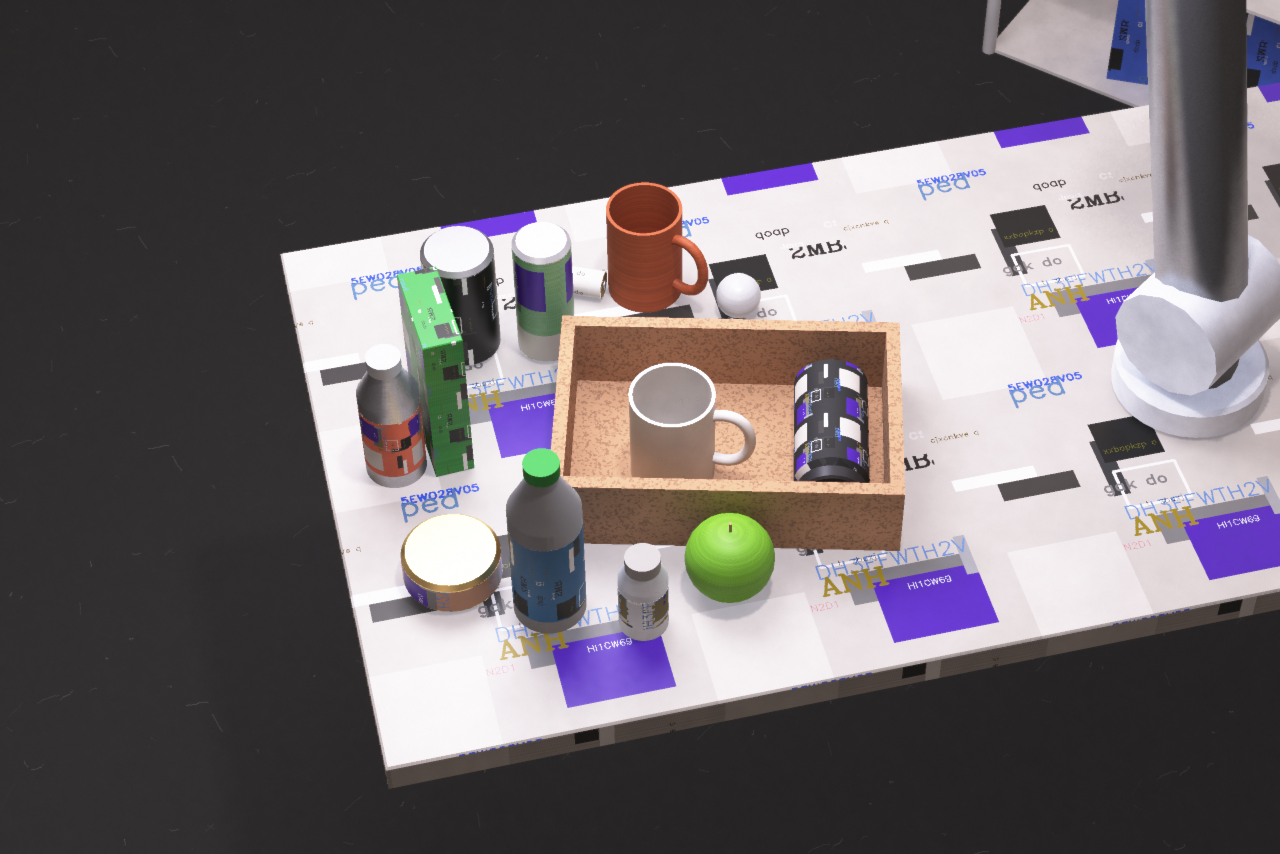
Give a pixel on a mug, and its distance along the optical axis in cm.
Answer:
(679, 425), 223.4 cm

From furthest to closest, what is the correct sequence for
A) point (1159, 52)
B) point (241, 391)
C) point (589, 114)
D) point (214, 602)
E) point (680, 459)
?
point (589, 114), point (241, 391), point (214, 602), point (680, 459), point (1159, 52)

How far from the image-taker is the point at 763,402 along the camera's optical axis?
2380 mm

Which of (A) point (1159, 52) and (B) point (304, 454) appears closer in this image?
(A) point (1159, 52)

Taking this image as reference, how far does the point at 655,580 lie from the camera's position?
2.162 meters

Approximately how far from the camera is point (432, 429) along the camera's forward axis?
2283 mm

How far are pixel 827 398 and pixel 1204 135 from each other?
1.287 feet

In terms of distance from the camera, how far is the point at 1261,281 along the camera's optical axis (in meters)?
2.290

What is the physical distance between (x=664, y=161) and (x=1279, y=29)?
2.704 feet

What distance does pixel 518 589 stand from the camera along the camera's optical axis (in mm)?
2188

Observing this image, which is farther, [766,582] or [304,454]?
[304,454]

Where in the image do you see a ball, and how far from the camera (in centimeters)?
(738,295), 242.4 centimeters

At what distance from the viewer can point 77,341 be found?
3.302m

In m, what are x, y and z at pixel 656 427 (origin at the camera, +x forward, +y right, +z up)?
(2.237, 0.014, 0.000)

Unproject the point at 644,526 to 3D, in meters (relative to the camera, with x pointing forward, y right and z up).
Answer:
(2.258, 0.004, -0.085)

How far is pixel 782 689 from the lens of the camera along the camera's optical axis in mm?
2174

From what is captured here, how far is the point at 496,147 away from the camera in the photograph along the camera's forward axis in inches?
138.92

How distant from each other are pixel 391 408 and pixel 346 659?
0.779 m

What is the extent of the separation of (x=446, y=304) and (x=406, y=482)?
177mm
